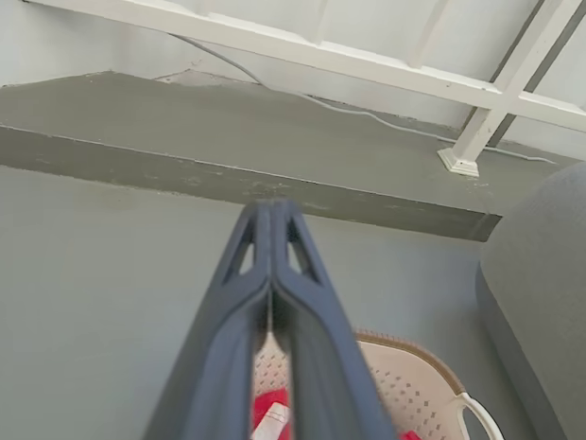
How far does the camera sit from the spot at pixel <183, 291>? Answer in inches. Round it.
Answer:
25 inches
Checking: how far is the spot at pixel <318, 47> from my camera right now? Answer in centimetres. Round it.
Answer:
78 centimetres
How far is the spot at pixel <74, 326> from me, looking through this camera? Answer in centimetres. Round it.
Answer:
56 centimetres
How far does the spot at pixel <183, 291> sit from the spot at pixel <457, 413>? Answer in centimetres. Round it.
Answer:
37 centimetres
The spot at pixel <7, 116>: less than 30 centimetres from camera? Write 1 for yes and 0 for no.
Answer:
0
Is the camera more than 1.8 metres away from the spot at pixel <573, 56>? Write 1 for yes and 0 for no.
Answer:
0
